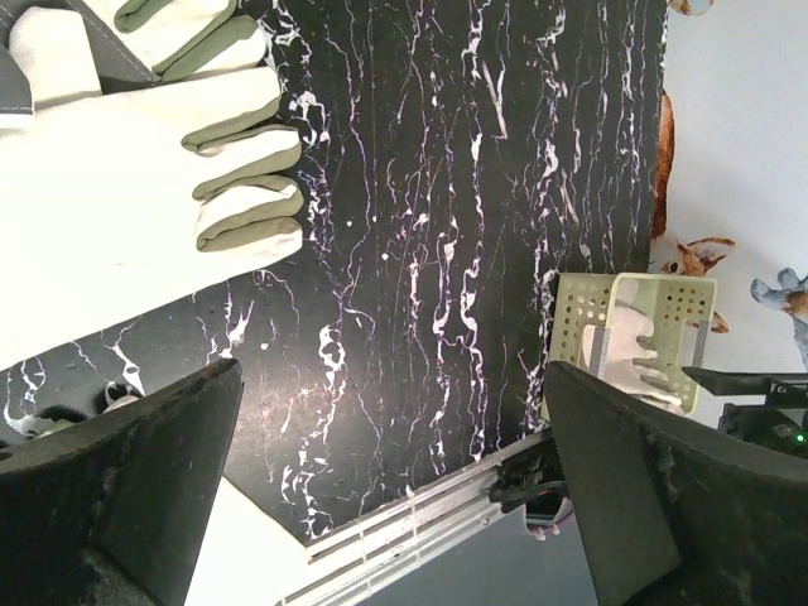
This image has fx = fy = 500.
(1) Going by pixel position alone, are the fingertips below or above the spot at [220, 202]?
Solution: below
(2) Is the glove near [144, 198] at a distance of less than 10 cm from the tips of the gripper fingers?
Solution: no
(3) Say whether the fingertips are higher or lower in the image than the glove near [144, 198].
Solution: lower
